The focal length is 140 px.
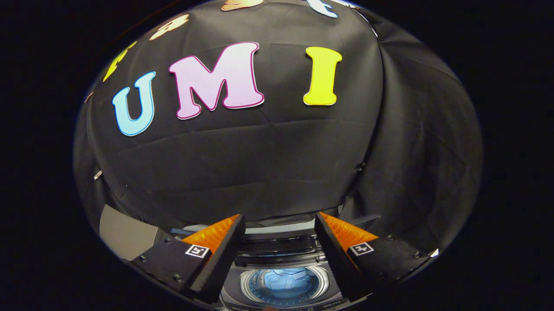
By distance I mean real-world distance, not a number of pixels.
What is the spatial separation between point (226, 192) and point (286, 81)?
0.655 m

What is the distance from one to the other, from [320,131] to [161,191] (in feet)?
3.121

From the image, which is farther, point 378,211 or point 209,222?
point 209,222

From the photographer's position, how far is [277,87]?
45.9cm

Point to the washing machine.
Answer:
(242,297)

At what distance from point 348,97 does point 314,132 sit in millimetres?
248

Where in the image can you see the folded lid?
[279,246]

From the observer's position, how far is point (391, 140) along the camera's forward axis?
1.737 feet

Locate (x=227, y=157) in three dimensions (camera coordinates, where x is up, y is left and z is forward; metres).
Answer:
(0.021, 0.225, 0.586)

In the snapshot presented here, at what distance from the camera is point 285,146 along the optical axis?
612 mm

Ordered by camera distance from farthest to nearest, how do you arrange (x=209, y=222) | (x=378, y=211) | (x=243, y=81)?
(x=209, y=222), (x=378, y=211), (x=243, y=81)

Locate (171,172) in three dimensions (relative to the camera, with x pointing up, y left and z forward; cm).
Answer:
(-6.6, 54.9, 56.1)

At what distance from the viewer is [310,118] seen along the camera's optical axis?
0.555 meters

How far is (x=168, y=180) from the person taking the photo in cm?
57.9

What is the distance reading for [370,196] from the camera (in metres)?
0.710

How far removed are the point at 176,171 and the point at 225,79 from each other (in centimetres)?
53.2

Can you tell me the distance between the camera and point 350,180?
0.820 m

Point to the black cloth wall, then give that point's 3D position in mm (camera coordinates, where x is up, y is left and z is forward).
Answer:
(259,164), at (-16, 90, 636)

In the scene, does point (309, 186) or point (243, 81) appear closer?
point (243, 81)

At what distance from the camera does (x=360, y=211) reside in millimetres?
794

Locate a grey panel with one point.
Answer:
(125, 235)
